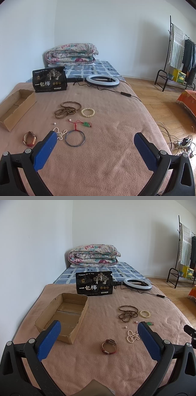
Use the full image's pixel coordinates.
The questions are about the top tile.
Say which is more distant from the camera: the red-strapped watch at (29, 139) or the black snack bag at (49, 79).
the black snack bag
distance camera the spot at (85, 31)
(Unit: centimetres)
136.1 cm
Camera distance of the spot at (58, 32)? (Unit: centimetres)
128.7 cm
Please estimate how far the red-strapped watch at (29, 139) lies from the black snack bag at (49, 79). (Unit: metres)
0.395 m
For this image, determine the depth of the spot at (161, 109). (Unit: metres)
1.026 m
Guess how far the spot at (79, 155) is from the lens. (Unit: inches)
9.3 in
